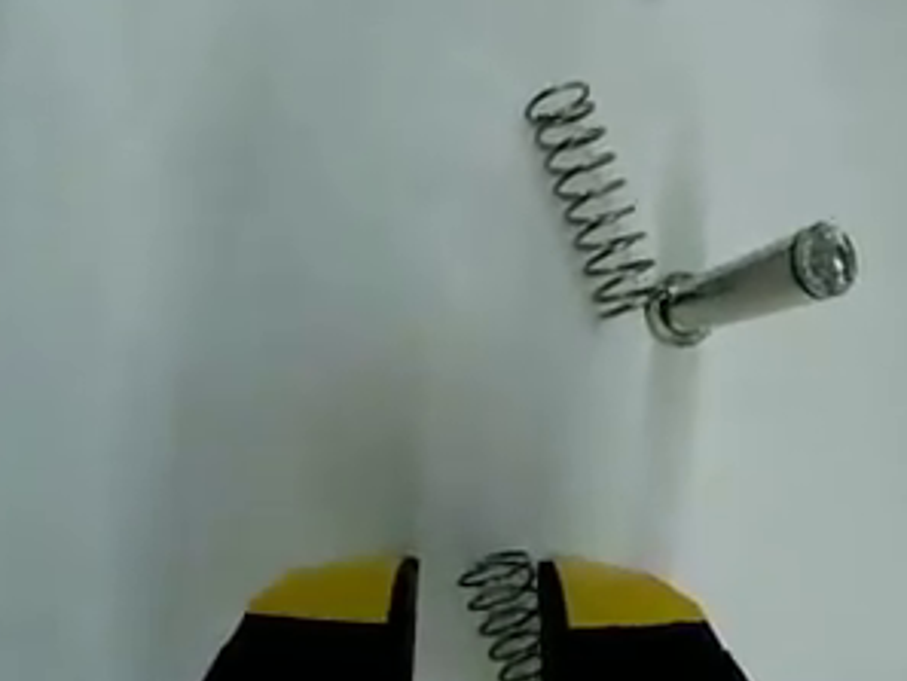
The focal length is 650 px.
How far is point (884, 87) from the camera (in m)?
0.17
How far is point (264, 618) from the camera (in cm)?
8.1
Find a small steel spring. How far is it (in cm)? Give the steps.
Location: (578, 163)
Endpoints: (552, 86), (634, 310)
Apparent size = sqrt((634 - 552)**2 + (310 - 86)**2) = 239 px
Physical size ~ 5.7 cm
Depth = focal length * physical size / apparent size = 650 * 5.7 / 239 = 15.5 cm
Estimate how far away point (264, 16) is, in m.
0.15
